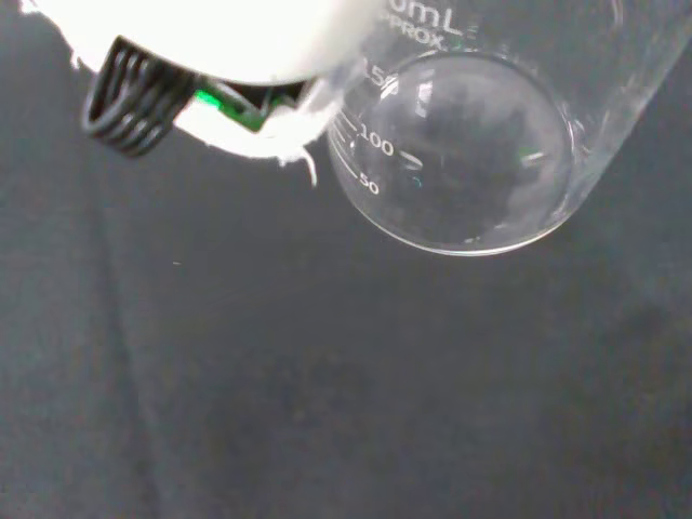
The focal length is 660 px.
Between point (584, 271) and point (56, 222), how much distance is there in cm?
19.7

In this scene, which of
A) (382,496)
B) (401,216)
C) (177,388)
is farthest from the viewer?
(401,216)

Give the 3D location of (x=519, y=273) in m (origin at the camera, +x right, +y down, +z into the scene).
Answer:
(0.057, 0.004, 0.220)

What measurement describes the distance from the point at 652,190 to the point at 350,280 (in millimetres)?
110

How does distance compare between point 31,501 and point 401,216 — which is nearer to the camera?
point 31,501

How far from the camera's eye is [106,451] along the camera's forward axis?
202mm

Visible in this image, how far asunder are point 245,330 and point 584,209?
12.4 cm

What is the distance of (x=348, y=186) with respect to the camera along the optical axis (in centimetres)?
25.3

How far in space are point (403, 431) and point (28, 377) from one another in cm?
12.6

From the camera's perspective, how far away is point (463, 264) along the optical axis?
22.5cm

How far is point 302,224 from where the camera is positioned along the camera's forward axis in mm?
244

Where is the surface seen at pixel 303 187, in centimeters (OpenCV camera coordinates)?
(-1.8, -2.8, 25.5)

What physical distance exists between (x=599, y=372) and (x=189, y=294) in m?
0.14

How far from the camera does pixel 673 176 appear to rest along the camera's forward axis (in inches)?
9.27

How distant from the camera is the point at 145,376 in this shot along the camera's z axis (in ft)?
0.71

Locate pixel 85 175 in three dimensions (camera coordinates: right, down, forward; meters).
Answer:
(-0.108, -0.035, 0.274)

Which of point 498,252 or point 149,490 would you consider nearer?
point 149,490

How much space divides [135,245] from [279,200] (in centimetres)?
5.6

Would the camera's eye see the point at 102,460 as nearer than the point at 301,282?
Yes

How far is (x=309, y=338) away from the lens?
21.6 cm

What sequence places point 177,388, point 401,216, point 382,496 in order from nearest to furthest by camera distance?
point 382,496
point 177,388
point 401,216

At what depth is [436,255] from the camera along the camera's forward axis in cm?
22.8

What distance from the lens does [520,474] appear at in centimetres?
18.3
